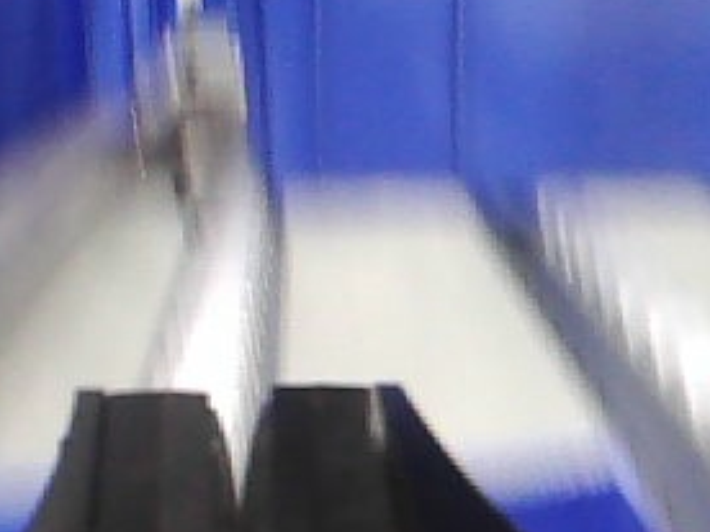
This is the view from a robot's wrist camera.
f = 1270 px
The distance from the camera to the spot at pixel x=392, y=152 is 23.4 in.
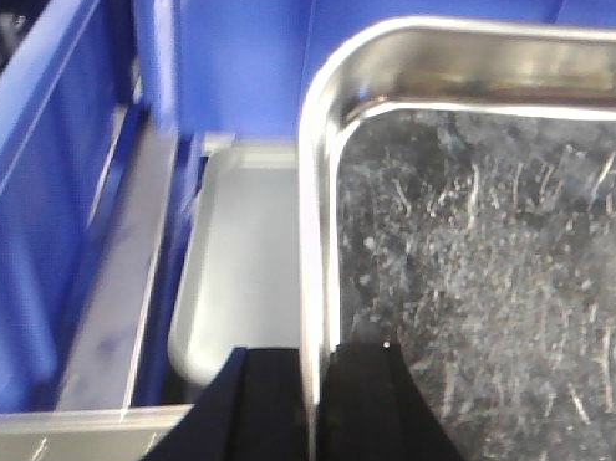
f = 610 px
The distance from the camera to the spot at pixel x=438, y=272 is 6.1 in.
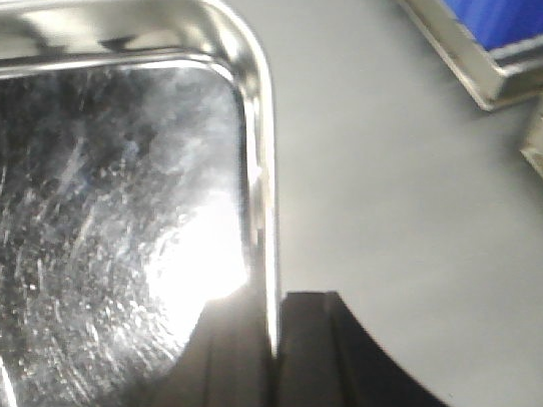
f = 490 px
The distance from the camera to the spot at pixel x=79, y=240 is 6.2 in.
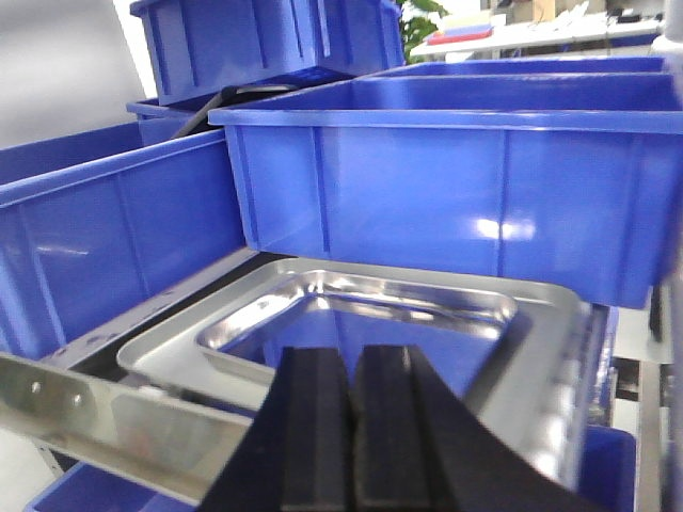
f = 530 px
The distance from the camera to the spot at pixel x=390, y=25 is 41.7 in.
